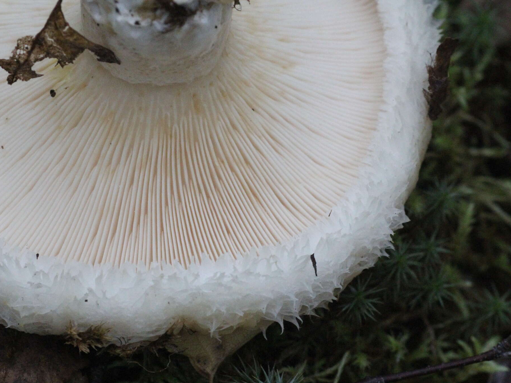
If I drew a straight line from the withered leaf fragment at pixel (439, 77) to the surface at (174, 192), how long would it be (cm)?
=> 5.6
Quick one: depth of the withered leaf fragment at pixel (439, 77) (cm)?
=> 16.3
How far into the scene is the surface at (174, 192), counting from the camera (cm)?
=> 15.4
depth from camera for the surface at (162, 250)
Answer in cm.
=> 14.9
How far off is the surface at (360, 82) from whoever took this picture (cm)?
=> 16.4
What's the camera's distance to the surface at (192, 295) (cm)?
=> 14.2
